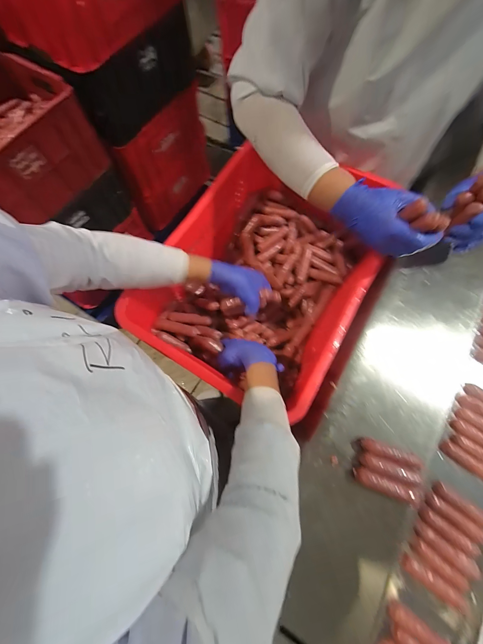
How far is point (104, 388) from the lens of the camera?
0.601 ft

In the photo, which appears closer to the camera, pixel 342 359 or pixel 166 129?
pixel 342 359

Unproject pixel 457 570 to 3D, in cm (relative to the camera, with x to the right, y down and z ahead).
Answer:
(31.1, 35.8, 38.2)

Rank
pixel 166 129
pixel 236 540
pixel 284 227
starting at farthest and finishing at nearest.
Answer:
pixel 166 129
pixel 284 227
pixel 236 540

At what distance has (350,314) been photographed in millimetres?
445

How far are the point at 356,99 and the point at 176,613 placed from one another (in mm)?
661

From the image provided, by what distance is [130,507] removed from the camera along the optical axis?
155mm

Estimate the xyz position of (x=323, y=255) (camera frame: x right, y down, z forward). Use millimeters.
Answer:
(198, -160, 642)

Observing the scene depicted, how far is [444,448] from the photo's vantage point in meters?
0.44

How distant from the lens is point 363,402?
1.396 feet

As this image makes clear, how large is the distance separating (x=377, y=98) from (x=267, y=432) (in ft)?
1.81

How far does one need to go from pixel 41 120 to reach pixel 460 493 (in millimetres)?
1348

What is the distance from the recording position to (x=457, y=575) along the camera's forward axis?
1.239ft

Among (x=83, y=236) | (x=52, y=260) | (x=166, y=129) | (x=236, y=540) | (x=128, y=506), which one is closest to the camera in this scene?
(x=128, y=506)

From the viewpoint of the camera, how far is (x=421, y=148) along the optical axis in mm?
513

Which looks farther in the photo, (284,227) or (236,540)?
(284,227)

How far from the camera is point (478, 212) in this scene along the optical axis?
392 mm

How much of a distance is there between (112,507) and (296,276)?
22.87 inches

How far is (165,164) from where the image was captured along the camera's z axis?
1.41 m

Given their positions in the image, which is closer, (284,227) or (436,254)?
(436,254)

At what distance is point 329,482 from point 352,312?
265mm

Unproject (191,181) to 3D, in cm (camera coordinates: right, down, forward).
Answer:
(-28.8, -80.9, 153.2)

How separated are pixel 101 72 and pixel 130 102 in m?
0.14
